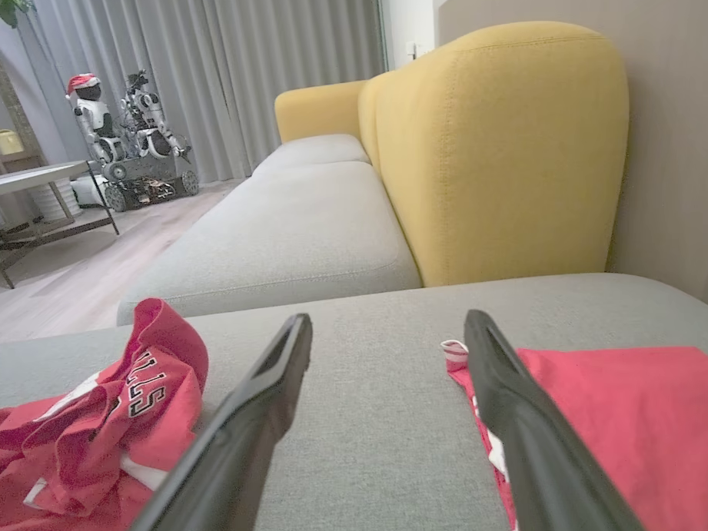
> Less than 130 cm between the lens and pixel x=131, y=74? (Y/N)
N
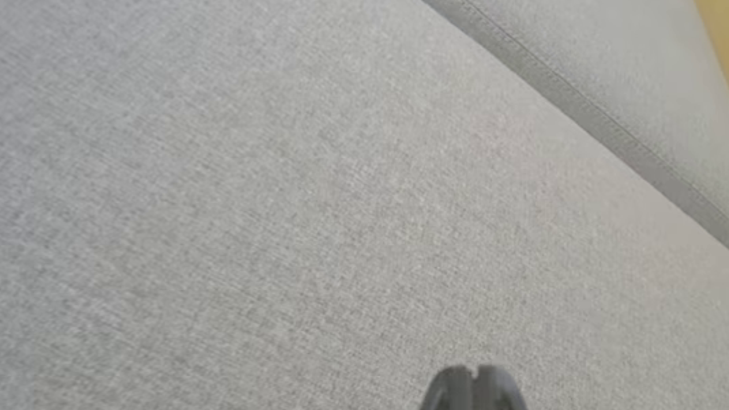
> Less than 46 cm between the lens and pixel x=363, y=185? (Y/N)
Y
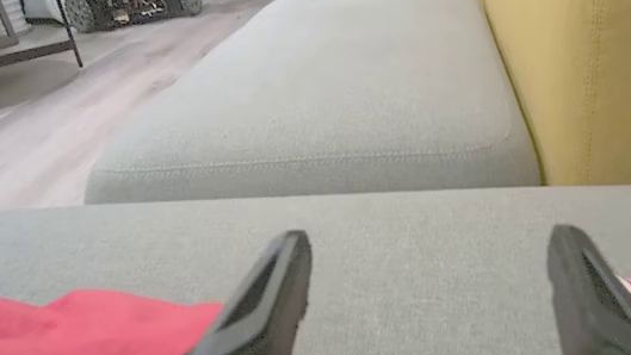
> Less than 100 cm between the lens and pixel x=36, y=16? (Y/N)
N
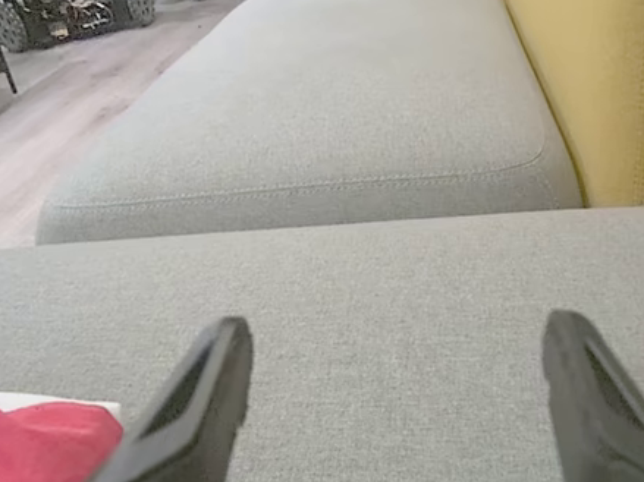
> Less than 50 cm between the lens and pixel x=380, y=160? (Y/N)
N
